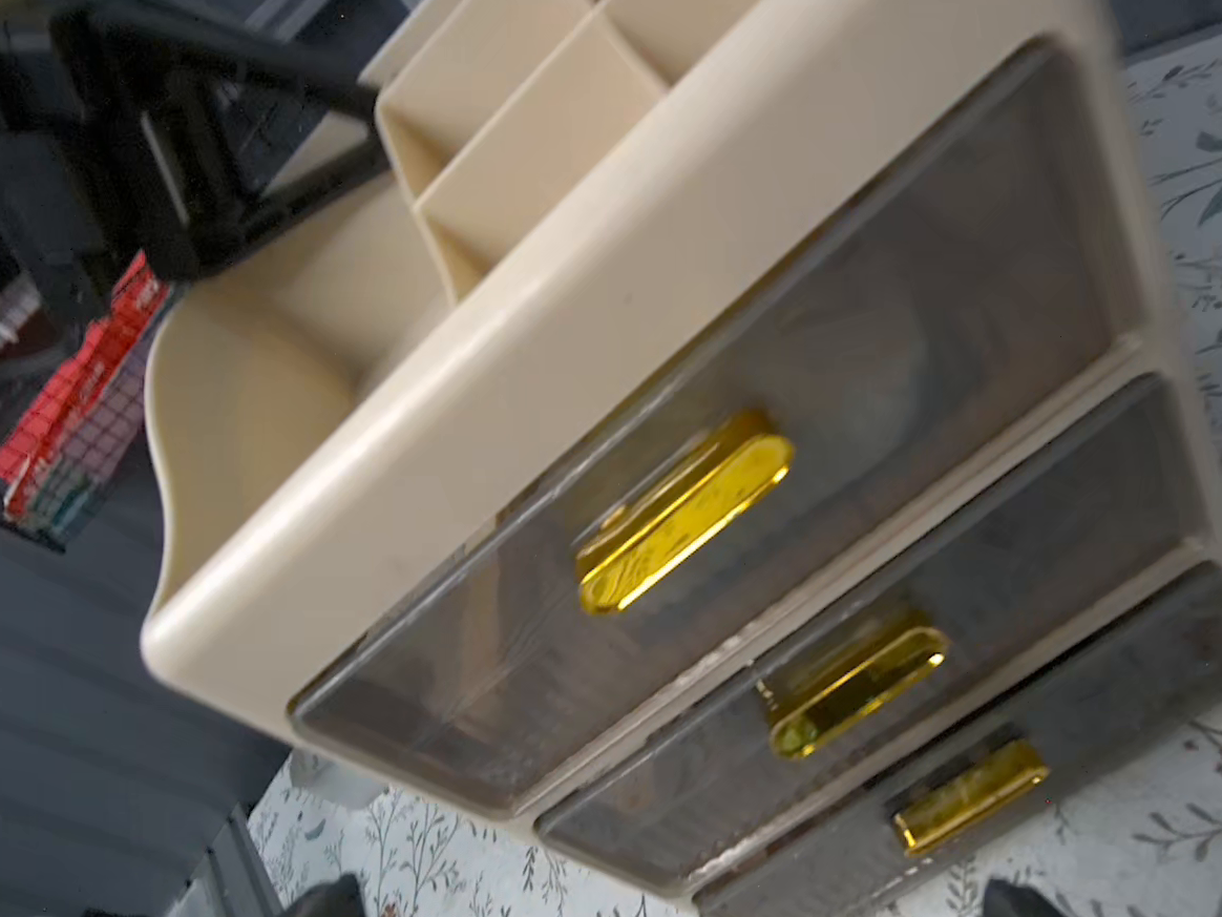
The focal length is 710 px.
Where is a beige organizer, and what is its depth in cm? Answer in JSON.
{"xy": [745, 278], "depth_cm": 11.6}
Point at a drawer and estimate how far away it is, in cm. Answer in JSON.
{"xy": [1165, 659], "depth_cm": 20.9}
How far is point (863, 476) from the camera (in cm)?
14.8
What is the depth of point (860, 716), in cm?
18.2
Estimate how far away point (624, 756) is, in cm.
18.2
